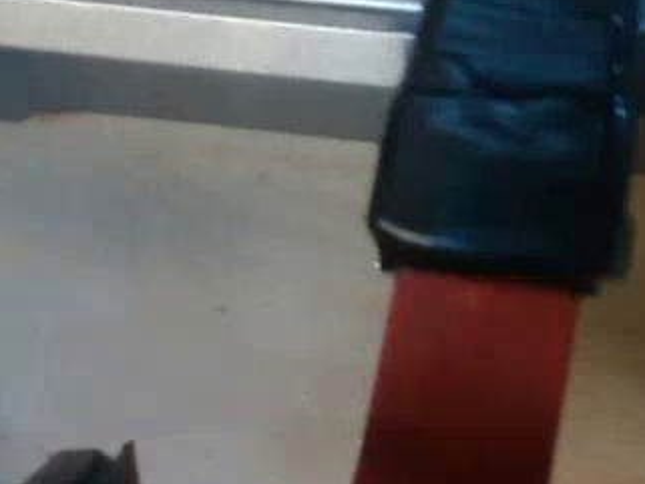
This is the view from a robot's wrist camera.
Checking: how far is the spot at x=463, y=47 from my camera right now? No need to be exact. Tell me briefly.
Answer:
Roughly 0.12 m from the viewpoint.
If you stretched a string from the spot at x=635, y=362 straight to the spot at x=141, y=284, how long would it be? No need to be exact. Tell me briefly.
Answer:
Just about 0.12 m.
How distant is the spot at x=463, y=47 from the spot at x=85, y=149? No need to be exact. Tell me briefly.
Answer:
Around 0.19 m, point to point.
From this vantage point, how far off is the spot at x=141, y=284? No need to be exact. Tell me briefly.
Answer:
0.30 m or so.
Estimate the camera's range to the spot at x=396, y=250. No need to be exact. Tell me briefly.
Answer:
Estimated at 0.12 m.
How far apart, point to point, are the spot at x=396, y=250 and the spot at x=276, y=266? No need to be exact. Tell me briefly.
Answer:
approx 0.17 m
